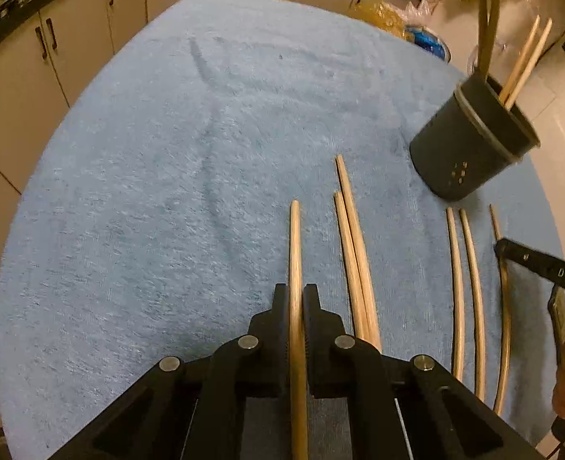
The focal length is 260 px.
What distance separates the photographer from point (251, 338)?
8.1cm

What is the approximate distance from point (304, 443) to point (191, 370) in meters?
0.078

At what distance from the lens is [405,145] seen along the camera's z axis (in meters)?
0.205

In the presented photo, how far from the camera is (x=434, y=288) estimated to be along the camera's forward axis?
15.3 centimetres

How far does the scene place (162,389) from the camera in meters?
0.057

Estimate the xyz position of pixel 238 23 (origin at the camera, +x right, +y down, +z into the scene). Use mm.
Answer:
(-61, -261, 243)

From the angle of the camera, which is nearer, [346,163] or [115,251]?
[115,251]

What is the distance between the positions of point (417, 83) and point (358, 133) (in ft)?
0.623

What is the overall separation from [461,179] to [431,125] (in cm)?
5.2

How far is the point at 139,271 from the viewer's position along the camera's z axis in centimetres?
11.9

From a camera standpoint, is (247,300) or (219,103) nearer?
(247,300)

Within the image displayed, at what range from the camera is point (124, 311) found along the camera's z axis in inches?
4.27

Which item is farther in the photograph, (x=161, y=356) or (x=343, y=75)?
(x=343, y=75)

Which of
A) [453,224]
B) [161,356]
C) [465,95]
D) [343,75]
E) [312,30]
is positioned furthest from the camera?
[312,30]

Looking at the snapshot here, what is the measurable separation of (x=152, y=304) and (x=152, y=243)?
3.3 centimetres

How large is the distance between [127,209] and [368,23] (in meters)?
0.723

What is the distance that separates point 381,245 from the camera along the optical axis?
6.17 inches

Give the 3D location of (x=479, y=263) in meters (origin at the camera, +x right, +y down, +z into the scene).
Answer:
(0.172, 0.030, 0.173)

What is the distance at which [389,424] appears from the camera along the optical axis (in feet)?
0.143

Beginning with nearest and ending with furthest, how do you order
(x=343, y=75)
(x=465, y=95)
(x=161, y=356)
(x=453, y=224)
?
(x=161, y=356), (x=465, y=95), (x=453, y=224), (x=343, y=75)

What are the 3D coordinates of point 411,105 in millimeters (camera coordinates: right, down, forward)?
(147, -144, 241)

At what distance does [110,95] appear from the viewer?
16.0 cm

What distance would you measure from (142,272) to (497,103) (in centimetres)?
23.9
